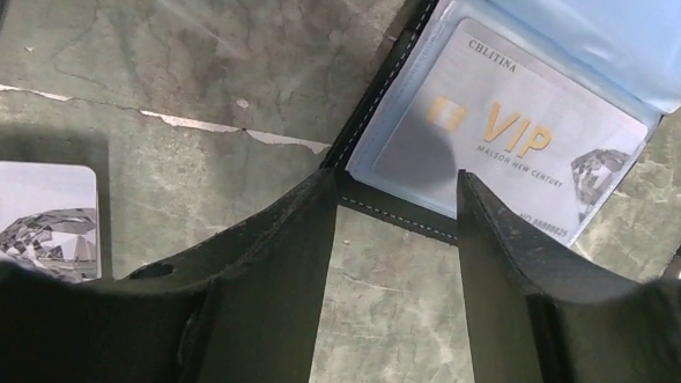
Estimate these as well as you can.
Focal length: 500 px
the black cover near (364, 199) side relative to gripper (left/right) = Left
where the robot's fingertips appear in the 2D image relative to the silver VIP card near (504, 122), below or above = Below
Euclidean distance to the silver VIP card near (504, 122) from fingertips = 1.5 inches
